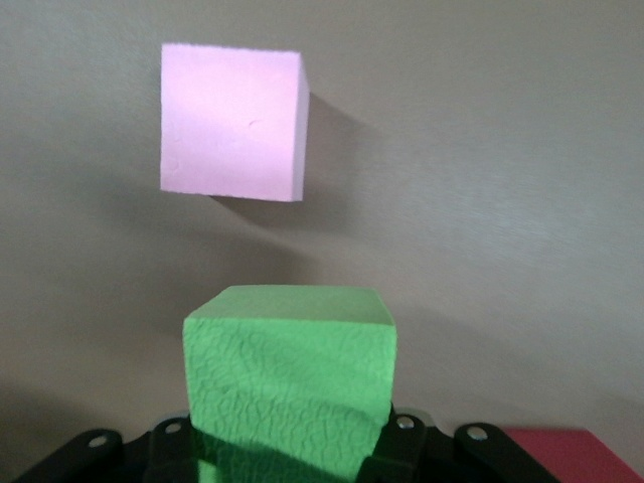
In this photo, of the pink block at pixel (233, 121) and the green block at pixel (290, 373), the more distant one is the pink block.
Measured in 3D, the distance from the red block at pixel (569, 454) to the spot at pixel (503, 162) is 171 millimeters.
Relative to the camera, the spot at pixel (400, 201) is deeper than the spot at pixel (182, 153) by 55 millimeters.
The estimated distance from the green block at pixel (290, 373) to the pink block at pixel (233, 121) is 110 millimeters.
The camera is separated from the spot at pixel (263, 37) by 215 millimeters.
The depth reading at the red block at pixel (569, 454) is 220 millimeters.
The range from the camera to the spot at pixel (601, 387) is 235 millimeters.
